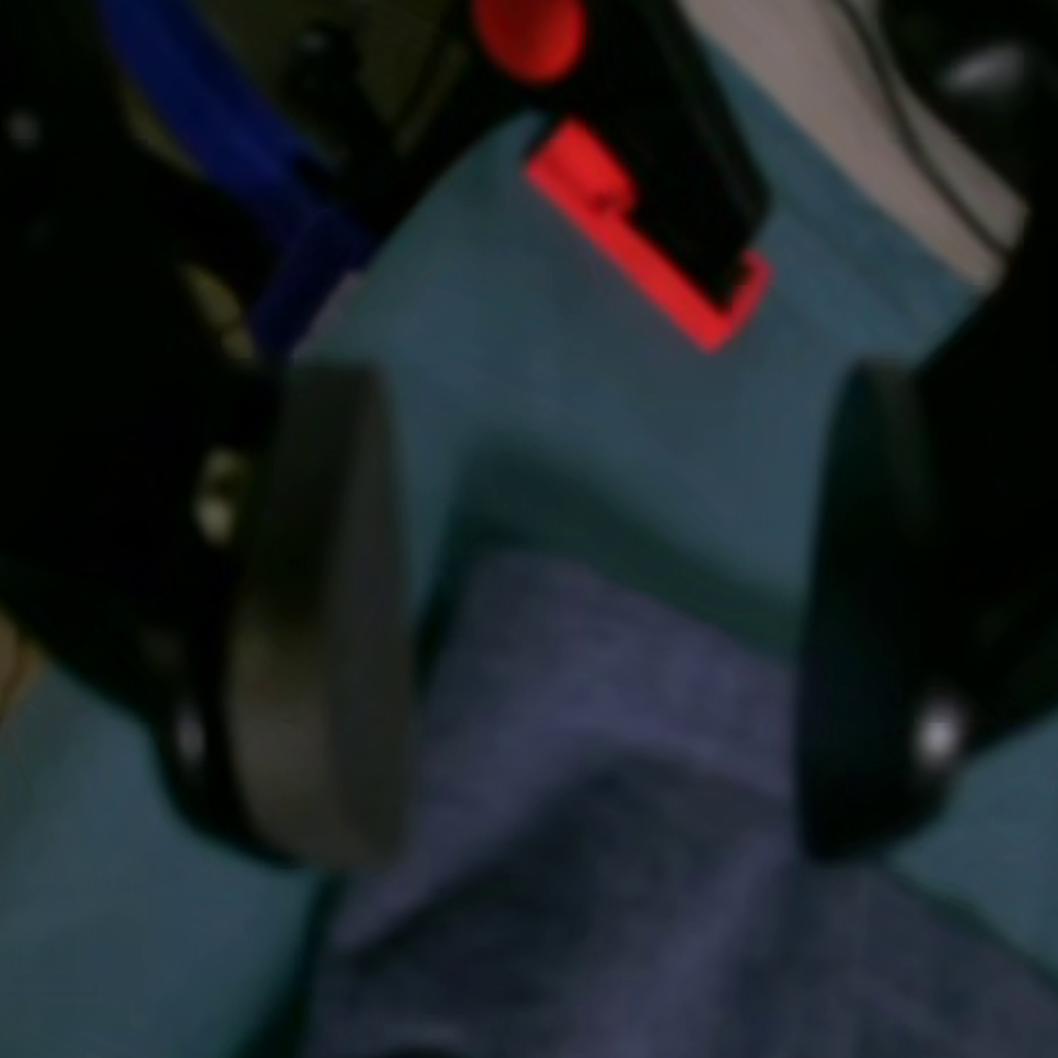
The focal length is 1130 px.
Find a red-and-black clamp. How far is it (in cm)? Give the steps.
Position in the image: (641, 163)
Edges: (536, 148), (711, 71)
Size in the image = √((711 − 536)² + (148 − 71)²) = 191 px
Actual size ≈ 4.2 cm
Depth = focal length × actual size / size in the image = 1130 × 4.2 / 191 = 24.8 cm
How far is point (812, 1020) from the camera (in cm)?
22.0
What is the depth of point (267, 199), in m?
0.293
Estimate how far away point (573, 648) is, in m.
0.211
